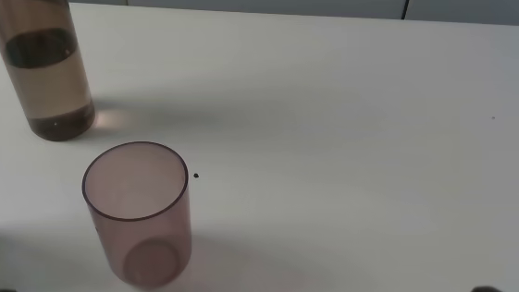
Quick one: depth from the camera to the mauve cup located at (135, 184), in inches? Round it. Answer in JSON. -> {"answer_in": 16}
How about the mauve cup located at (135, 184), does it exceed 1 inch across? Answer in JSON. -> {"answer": true}
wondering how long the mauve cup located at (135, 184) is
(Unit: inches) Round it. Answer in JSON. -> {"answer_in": 4}
